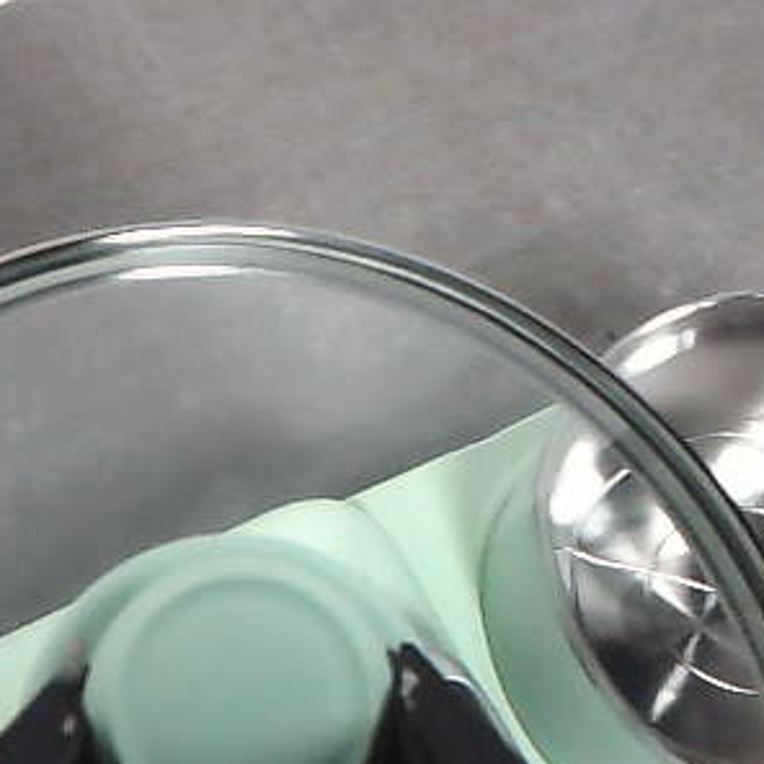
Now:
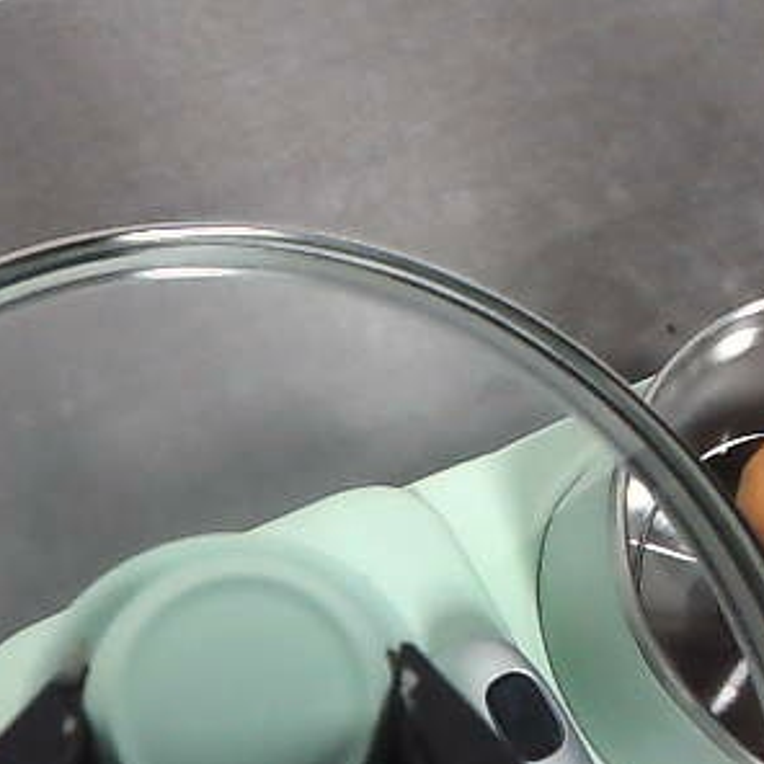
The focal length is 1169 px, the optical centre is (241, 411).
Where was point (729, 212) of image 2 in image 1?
[664, 219]
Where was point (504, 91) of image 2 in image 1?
[441, 105]
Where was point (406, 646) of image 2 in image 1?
on the gripper
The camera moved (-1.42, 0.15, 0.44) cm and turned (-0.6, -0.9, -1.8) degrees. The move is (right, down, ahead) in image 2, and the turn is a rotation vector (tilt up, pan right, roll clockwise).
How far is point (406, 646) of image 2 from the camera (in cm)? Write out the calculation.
Same point in image 1: it moves with the camera, so can't triangulate
Estimated depth ≈ 11.9 cm
